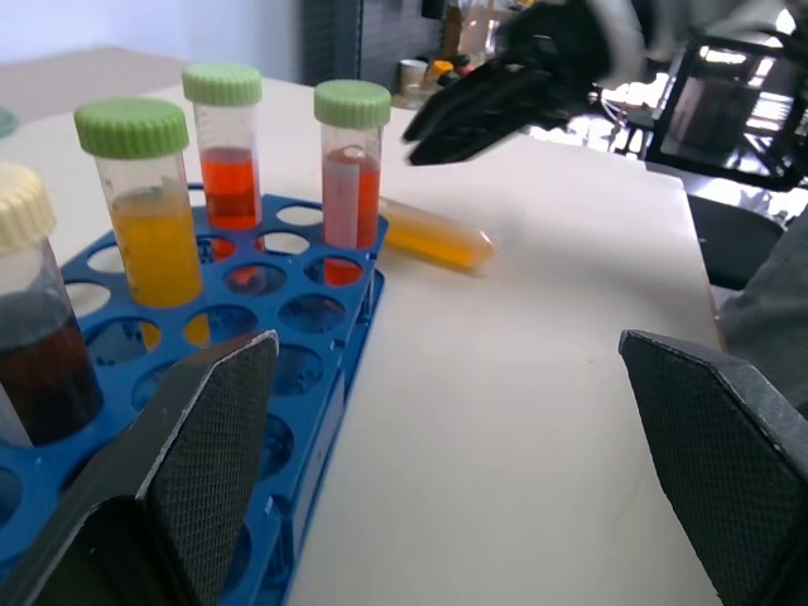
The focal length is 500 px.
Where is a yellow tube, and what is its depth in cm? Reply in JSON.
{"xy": [424, 234], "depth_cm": 32.9}
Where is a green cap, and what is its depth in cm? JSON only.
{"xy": [346, 104], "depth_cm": 22.1}
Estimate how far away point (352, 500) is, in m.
0.192
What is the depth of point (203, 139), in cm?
23.6
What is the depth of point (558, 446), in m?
0.224
